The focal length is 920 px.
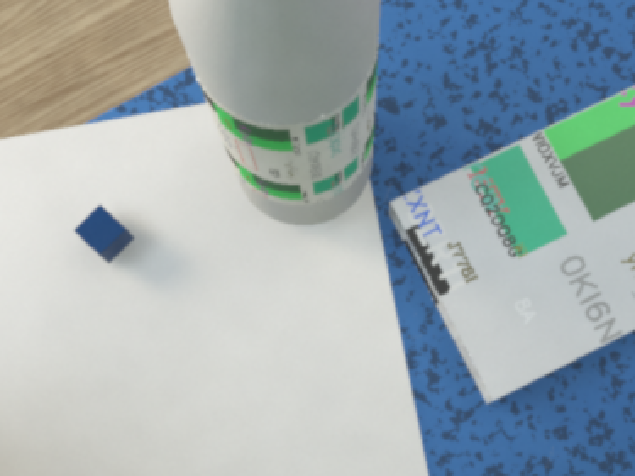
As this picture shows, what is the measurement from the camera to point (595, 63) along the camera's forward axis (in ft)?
1.724

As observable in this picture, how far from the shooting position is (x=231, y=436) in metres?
0.481

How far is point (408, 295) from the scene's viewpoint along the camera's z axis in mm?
497

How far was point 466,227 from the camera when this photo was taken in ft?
1.579

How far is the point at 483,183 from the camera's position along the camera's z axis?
19.16 inches

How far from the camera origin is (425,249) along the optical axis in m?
0.479

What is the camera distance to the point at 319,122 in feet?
1.205

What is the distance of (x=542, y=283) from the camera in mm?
472

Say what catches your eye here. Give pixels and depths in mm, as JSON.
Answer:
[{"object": "book", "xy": [579, 234], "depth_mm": 478}, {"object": "block", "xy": [104, 234], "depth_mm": 490}]
